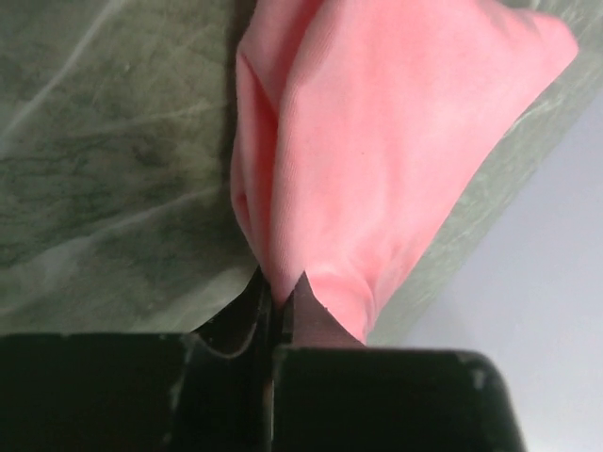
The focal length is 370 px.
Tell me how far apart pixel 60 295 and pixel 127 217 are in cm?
2.9

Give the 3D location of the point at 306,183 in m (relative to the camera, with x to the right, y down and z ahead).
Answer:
(0.002, -0.015, 0.122)

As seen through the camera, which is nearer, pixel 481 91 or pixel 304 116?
pixel 304 116

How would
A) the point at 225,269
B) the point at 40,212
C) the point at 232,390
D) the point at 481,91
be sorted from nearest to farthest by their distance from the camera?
the point at 232,390, the point at 40,212, the point at 225,269, the point at 481,91

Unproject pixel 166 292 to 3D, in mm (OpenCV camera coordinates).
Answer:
(-49, 23, 134)

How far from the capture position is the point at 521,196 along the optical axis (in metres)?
0.671

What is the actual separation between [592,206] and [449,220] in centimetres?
40.5

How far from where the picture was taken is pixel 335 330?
8.3cm

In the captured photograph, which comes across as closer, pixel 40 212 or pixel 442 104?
pixel 40 212

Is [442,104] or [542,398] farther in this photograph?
[542,398]

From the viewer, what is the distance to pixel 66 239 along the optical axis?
0.094 metres

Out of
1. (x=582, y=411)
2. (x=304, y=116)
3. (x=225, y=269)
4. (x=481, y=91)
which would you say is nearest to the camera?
(x=304, y=116)

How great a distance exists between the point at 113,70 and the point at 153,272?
0.067 meters

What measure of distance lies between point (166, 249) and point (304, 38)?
77mm

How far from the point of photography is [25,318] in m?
0.099

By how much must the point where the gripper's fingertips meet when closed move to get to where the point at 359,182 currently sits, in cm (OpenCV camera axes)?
(3.1, -3.7, 0.5)

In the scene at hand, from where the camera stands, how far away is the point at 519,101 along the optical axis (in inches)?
8.41

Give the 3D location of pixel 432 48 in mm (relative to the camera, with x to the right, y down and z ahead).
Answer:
(49, -66, 134)

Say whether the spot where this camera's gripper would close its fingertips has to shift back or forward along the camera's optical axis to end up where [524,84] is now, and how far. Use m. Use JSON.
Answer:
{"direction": "forward", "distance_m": 0.052}

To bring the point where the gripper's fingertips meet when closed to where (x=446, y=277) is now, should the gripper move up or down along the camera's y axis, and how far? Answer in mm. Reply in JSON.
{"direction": "down", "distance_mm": 67}

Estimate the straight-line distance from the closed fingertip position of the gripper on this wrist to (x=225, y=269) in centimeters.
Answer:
2.5

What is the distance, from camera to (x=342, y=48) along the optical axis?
0.104 metres

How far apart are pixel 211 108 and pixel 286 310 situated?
0.058m

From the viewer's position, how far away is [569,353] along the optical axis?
2.020ft

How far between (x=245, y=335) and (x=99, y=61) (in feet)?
0.211

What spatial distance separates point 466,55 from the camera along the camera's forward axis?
151 mm

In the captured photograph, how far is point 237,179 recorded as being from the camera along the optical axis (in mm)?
115
